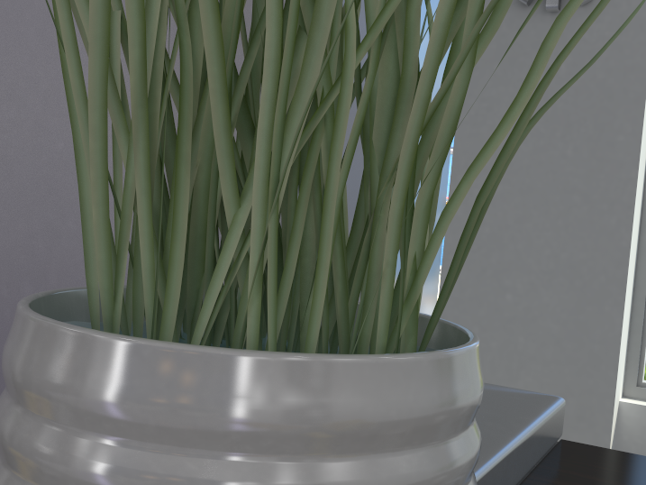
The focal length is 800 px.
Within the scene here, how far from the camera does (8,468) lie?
0.22 m

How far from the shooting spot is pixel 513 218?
320 cm

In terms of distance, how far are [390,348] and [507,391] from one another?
928 mm

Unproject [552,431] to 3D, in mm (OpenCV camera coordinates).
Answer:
(301, 247, 1032)

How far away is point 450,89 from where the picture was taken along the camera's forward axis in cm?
25

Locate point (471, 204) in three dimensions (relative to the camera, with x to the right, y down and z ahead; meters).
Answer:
(0.62, -0.16, 3.28)

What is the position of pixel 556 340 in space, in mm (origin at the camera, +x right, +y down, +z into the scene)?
(923, 387, 3116)

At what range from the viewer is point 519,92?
215mm

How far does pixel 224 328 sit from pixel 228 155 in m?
0.06

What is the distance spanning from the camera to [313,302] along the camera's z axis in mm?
204

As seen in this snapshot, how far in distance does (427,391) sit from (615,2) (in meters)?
3.18

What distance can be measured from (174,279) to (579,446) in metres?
0.97

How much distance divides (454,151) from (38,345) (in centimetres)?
320

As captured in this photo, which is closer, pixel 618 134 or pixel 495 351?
pixel 618 134

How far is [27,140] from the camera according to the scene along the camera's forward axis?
1.47ft

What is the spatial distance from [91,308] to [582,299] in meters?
3.03

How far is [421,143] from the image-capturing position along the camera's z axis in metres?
0.26

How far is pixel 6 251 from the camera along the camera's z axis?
1.49 ft

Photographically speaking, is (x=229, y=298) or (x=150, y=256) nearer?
(x=150, y=256)

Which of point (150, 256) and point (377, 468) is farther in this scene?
point (150, 256)

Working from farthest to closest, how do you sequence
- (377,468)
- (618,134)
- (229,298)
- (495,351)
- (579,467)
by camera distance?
(495,351) > (618,134) > (579,467) > (229,298) > (377,468)

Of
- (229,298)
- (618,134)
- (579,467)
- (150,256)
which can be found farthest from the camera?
(618,134)

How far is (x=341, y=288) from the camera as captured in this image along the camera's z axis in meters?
0.22
